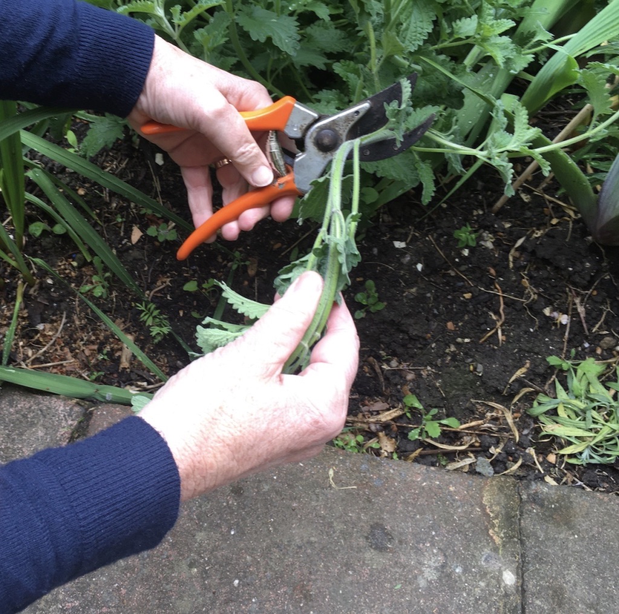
[INFO] width across the metal spring: 13 mm
[INFO] the cut plant stem at pixel (x=334, y=252) distance to camera: 590 mm
[INFO] the orange shear handle at pixel (x=251, y=118) major axis length: 116 mm
[INFO] the metal spring span: 37 mm
